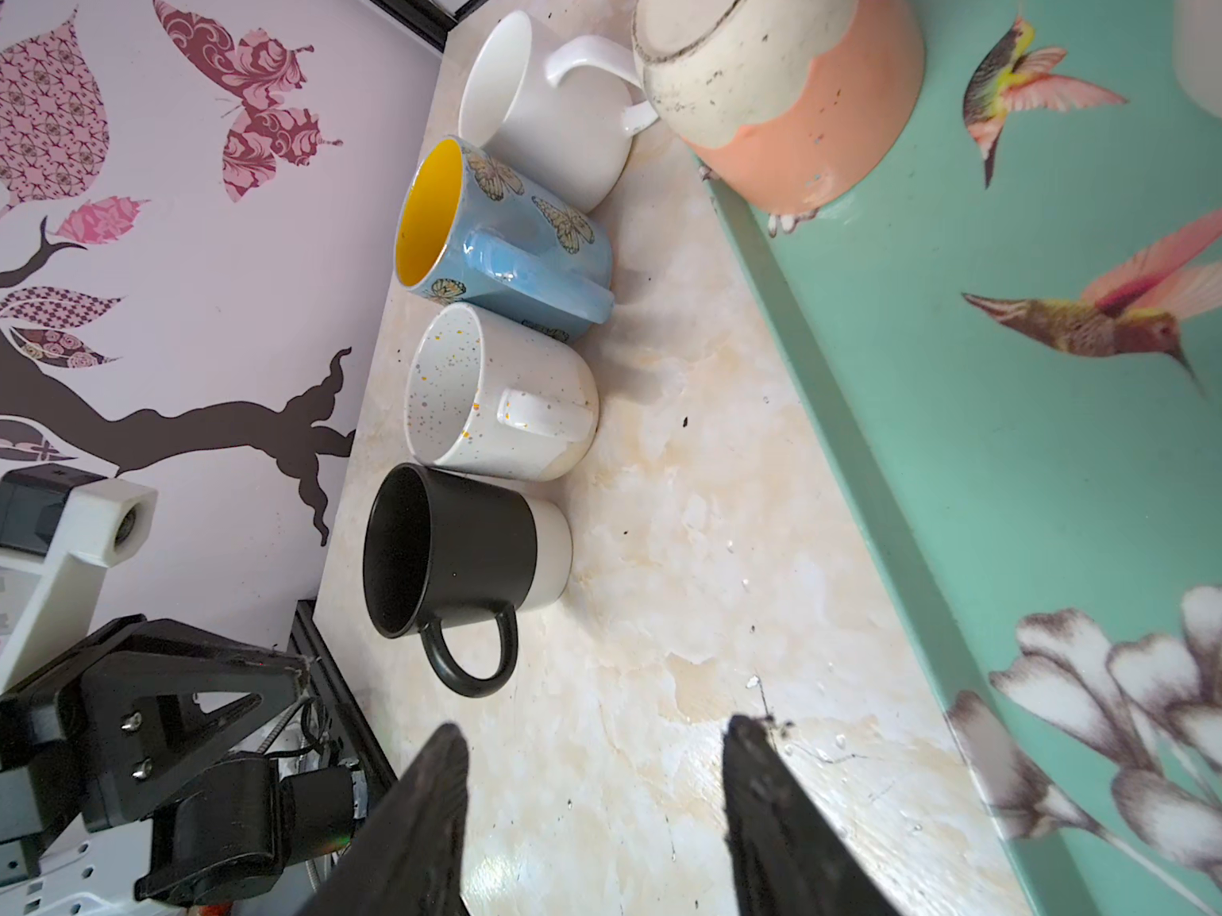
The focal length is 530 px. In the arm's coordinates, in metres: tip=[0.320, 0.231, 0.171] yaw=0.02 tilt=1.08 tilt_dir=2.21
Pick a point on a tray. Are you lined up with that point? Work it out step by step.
Tray: pixel (1049, 481)
Spot straight below the gripper: (897, 689)
Error right in the picture ≈ 0.058 m
Error up in the picture ≈ 0.061 m
Picture right, in the arm's axes = (cos(yaw), sin(yaw)) = (cos(0.02), sin(0.02)) = (1.000, 0.020)
Picture up, in the arm's axes = (-sin(yaw), cos(yaw)) = (-0.020, 1.000)
Move = error right × picture right + error up × picture up = 0.058 × (1.000, 0.020) + 0.061 × (-0.020, 1.000) = (0.057, 0.062) m
Goal = tip + move = (0.320, 0.231) + (0.057, 0.062) = (0.377, 0.293) m
Distance to move = √(0.057² + 0.062²) = 0.084 m
Lined up (within 0.02 m)? 0.084 ≥ 0.02, so no
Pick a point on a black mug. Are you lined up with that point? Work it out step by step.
Black mug: pixel (466, 548)
Spot straight below the gripper: (897, 689)
Error right in the picture ≈ -0.176 m
Error up in the picture ≈ 0.061 m
Picture right, in the arm's axes = (cos(yaw), sin(yaw)) = (cos(0.02), sin(0.02)) = (1.000, 0.020)
Picture up, in the arm's axes = (-sin(yaw), cos(yaw)) = (-0.020, 1.000)
Move = error right × picture right + error up × picture up = -0.176 × (1.000, 0.020) + 0.061 × (-0.020, 1.000) = (-0.177, 0.057) m
Goal = tip + move = (0.320, 0.231) + (-0.177, 0.057) = (0.143, 0.288) m
Distance to move = √((-0.177)² + 0.057²) = 0.186 m
Lined up (within 0.02 m)? 0.186 ≥ 0.02, so no
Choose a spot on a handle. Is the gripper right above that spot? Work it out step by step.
Handle: pixel (461, 683)
Spot straight below the gripper: (897, 689)
Error right in the picture ≈ -0.191 m
Error up in the picture ≈ -0.003 m
Picture right, in the arm's axes = (cos(yaw), sin(yaw)) = (cos(0.02), sin(0.02)) = (1.000, 0.020)
Picture up, in the arm's axes = (-sin(yaw), cos(yaw)) = (-0.020, 1.000)
Move = error right × picture right + error up × picture up = -0.191 × (1.000, 0.020) + (-0.003) × (-0.020, 1.000) = (-0.191, -0.007) m
Goal = tip + move = (0.320, 0.231) + (-0.191, -0.007) = (0.129, 0.224) m
Distance to move = √((-0.191)² + (-0.007)²) = 0.191 m
Lined up (within 0.02 m)? 0.191 ≥ 0.02, so no
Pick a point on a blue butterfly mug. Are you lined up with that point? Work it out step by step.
Blue butterfly mug: pixel (493, 246)
Spot straight below the gripper: (897, 689)
Error right in the picture ≈ -0.118 m
Error up in the picture ≈ 0.191 m
Picture right, in the arm's axes = (cos(yaw), sin(yaw)) = (cos(0.02), sin(0.02)) = (1.000, 0.020)
Picture up, in the arm's axes = (-sin(yaw), cos(yaw)) = (-0.020, 1.000)
Move = error right × picture right + error up × picture up = -0.118 × (1.000, 0.020) + 0.191 × (-0.020, 1.000) = (-0.122, 0.189) m
Goal = tip + move = (0.320, 0.231) + (-0.122, 0.189) = (0.198, 0.420) m
Distance to move = √((-0.122)² + 0.189²) = 0.225 m
Lined up (within 0.02 m)? 0.225 ≥ 0.02, so no
